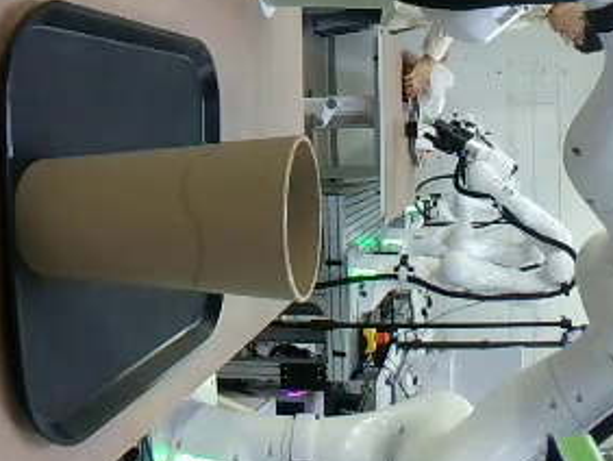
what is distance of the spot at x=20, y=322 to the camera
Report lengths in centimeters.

The depth of the spot at x=20, y=322 is 40.5 cm.

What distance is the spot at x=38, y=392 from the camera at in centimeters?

The spot at x=38, y=392 has a depth from the camera of 43.9 cm.

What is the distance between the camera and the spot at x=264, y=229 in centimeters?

The camera sees the spot at x=264, y=229 at a depth of 36.9 cm.

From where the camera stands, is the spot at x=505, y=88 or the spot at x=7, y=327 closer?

The nearer to the camera, of the spot at x=505, y=88 and the spot at x=7, y=327, is the spot at x=7, y=327.

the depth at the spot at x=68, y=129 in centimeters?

From the viewpoint of this photo, the spot at x=68, y=129 is 47.1 cm away.

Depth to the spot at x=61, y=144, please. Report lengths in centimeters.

Measured from the camera, the spot at x=61, y=144 is 46.4 cm away.

